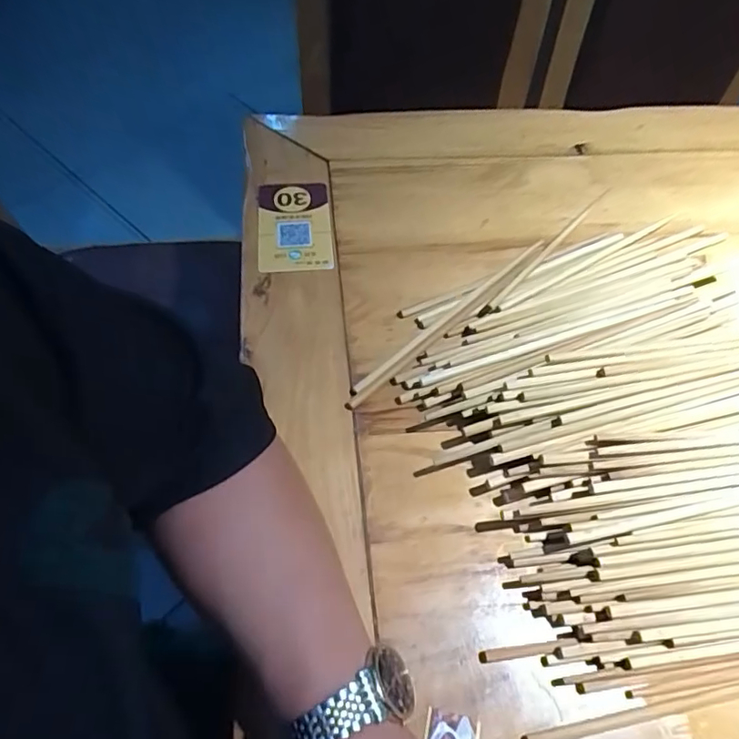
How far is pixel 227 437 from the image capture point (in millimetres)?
323

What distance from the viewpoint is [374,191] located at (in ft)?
1.825

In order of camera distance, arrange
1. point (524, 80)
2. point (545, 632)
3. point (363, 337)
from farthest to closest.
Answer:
point (524, 80) → point (363, 337) → point (545, 632)

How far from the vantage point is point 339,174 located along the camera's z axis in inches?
22.09

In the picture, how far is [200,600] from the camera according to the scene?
29.9 cm

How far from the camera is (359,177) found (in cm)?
55.8

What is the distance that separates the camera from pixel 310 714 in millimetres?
266

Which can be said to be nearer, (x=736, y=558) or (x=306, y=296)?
(x=736, y=558)

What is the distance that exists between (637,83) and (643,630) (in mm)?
1143

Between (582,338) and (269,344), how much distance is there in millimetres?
258

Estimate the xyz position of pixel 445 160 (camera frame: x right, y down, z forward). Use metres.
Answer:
(0.082, -0.224, 0.581)

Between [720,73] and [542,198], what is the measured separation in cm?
86.5

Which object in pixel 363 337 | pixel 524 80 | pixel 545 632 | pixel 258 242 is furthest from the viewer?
pixel 524 80

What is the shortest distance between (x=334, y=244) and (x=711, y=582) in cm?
39.5

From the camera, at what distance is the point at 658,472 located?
375 millimetres

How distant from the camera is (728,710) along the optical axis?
33.1cm

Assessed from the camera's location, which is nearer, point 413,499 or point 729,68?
point 413,499

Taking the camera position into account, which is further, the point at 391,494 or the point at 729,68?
the point at 729,68

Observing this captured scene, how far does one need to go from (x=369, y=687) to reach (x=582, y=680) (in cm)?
14.4

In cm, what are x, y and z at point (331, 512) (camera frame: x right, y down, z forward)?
(-2.6, 10.0, 37.8)

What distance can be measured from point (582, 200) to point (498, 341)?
0.232m

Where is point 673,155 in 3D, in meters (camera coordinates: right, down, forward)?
(0.349, -0.246, 0.621)

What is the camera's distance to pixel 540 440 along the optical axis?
0.390 meters
